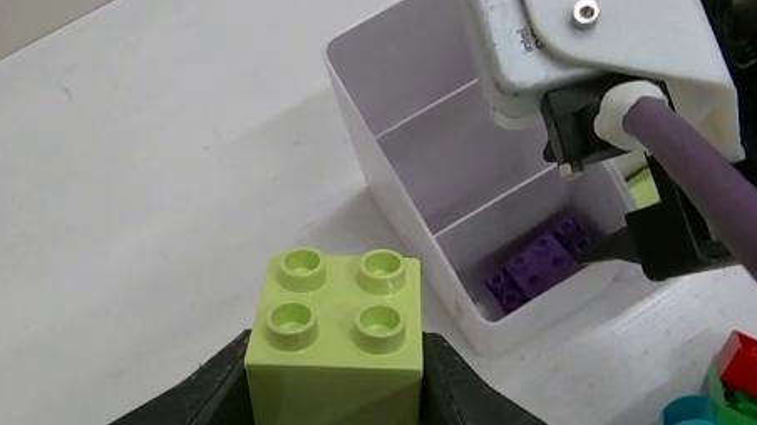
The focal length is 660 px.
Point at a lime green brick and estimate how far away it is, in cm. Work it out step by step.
Location: (335, 343)
Endpoints: (249, 338), (421, 345)
Size in pixels = sqrt((421 - 249)**2 + (345 - 338)**2) = 172 px
Physical size ~ 3.2 cm
Distance from the camera = focal length * physical size / size in pixels = 660 * 3.2 / 172 = 12.3 cm
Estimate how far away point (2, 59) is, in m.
0.517
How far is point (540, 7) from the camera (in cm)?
13.5
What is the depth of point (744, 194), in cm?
9.5
